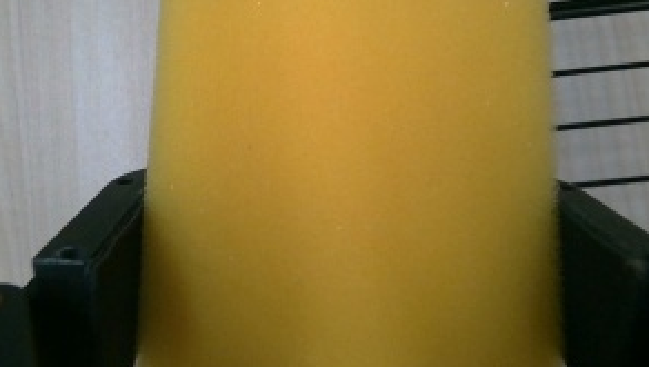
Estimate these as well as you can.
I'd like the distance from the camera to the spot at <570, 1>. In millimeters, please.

193 millimeters

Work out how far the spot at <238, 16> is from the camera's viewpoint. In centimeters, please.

7.5 centimeters

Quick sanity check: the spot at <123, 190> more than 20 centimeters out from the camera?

no

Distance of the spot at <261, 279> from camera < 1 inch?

no

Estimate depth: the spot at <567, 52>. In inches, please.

7.5 inches

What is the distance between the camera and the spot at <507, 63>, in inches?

3.1 inches

